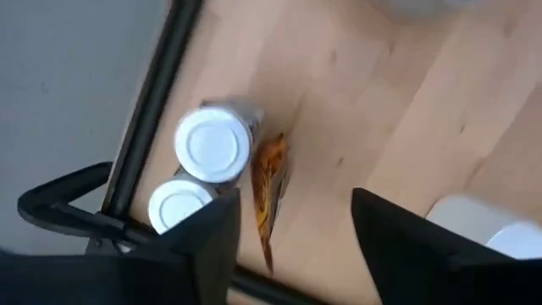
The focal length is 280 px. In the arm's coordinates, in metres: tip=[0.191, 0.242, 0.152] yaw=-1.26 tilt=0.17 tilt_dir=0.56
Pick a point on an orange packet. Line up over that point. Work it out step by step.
Orange packet: pixel (269, 181)
Going straight down, the gripper lands at: (291, 145)
Error right in the image ~ -0.016 m
Error up in the image ~ -0.010 m
Image right, in the arm's axes = (cos(yaw), sin(yaw)) = (cos(-1.26), sin(-1.26)) = (0.306, -0.952)
Image up, in the arm's axes = (-sin(yaw), cos(yaw)) = (0.952, 0.306)
Move = error right * image right + error up * image up = -0.016 * (0.306, -0.952) + (-0.010) * (0.952, 0.306) = (-0.014, 0.012) m
Target = tip + move = (0.191, 0.242) + (-0.014, 0.012) = (0.177, 0.254) m
Distance to move = sqrt((-0.014)**2 + 0.012**2) = 0.018 m
Lined up before moving (within 0.02 m)? 0.018 < 0.02, so yes
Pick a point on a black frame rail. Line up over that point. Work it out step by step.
Black frame rail: pixel (148, 109)
Going straight down, the gripper lands at: (291, 145)
Error right in the image ~ -0.127 m
Error up in the image ~ 0.034 m
Image right, in the arm's axes = (cos(yaw), sin(yaw)) = (cos(-1.26), sin(-1.26)) = (0.306, -0.952)
Image up, in the arm's axes = (-sin(yaw), cos(yaw)) = (0.952, 0.306)
Move = error right * image right + error up * image up = -0.127 * (0.306, -0.952) + 0.034 * (0.952, 0.306) = (-0.006, 0.131) m
Target = tip + move = (0.191, 0.242) + (-0.006, 0.131) = (0.185, 0.373) m
Distance to move = sqrt((-0.006)**2 + 0.131**2) = 0.131 m
Lined up before moving (within 0.02 m)? 0.131 >= 0.02, so no
